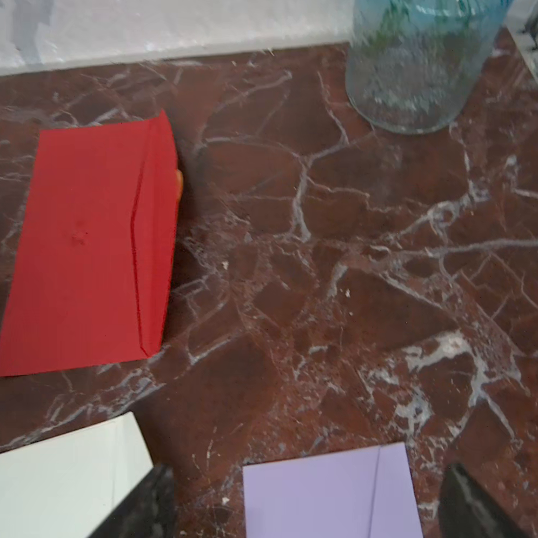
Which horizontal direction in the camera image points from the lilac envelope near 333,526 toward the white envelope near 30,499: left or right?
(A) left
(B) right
A
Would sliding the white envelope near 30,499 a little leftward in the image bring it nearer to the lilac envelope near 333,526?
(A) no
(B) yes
A
